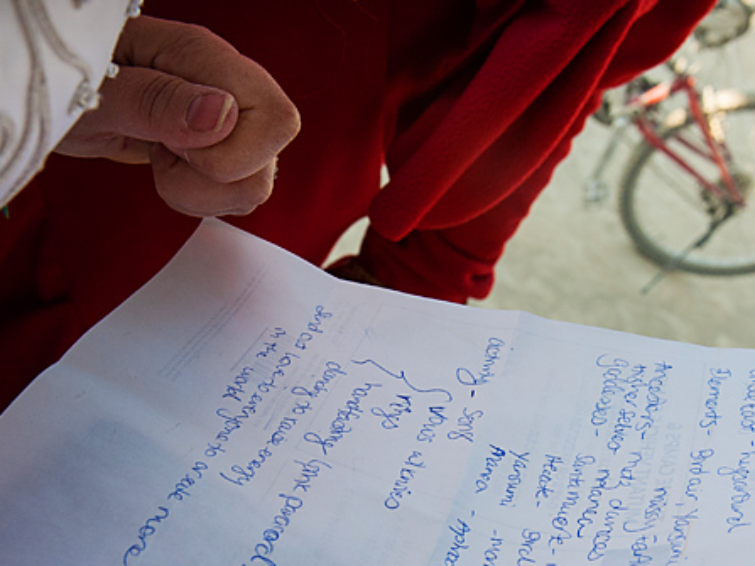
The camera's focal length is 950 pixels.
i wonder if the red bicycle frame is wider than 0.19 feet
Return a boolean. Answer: True
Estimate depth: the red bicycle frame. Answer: 8.1 feet
